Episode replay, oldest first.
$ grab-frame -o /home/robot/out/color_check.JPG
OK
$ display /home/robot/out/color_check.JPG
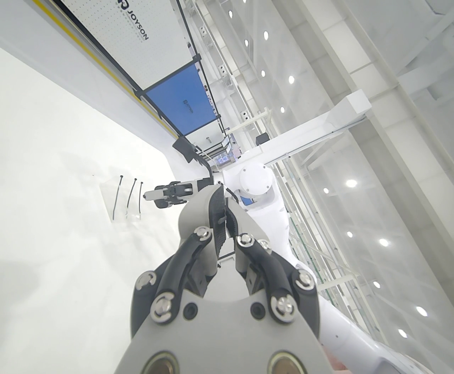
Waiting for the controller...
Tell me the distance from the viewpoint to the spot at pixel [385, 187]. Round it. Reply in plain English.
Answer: From the lens, the spot at pixel [385, 187] is about 2.5m away.
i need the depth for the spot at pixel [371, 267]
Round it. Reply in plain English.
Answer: In camera coordinates, the spot at pixel [371, 267] has a depth of 3.3m.
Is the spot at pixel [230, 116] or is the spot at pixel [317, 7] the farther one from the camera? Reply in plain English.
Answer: Checking the spot at pixel [230, 116] against the spot at pixel [317, 7], the farther from the camera turns out to be the spot at pixel [230, 116].
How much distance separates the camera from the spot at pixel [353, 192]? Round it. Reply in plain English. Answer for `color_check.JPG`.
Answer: The distance from the camera to the spot at pixel [353, 192] is 3.1m.
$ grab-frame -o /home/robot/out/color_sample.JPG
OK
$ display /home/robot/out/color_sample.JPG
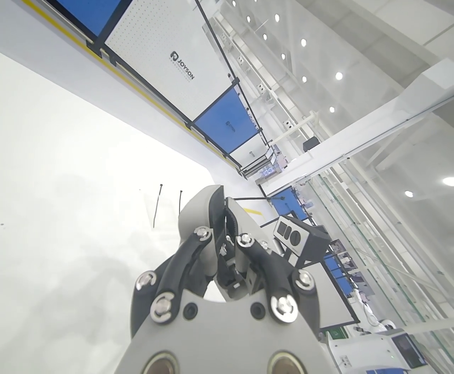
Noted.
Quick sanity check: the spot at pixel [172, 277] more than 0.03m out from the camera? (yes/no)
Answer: yes
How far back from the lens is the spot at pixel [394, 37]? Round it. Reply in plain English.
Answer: The spot at pixel [394, 37] sits 2.1m from the camera.
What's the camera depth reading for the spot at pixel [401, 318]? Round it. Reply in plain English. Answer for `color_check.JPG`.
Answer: The spot at pixel [401, 318] lies at roughly 3.1m from the camera.
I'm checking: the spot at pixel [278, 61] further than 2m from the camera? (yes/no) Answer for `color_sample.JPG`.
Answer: yes
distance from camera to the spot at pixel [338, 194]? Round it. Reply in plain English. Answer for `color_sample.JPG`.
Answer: Looking through the camera, the spot at pixel [338, 194] is about 3.9m away.
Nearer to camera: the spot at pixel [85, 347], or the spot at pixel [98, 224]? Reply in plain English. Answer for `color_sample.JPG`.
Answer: In the comparison between the spot at pixel [85, 347] and the spot at pixel [98, 224], the closer to the camera is the spot at pixel [85, 347].
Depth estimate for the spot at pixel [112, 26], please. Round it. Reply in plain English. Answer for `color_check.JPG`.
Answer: The spot at pixel [112, 26] is at a depth of 1.3m.
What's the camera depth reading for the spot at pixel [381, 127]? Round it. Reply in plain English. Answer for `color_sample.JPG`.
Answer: The spot at pixel [381, 127] appears at a camera distance of 2.1m.
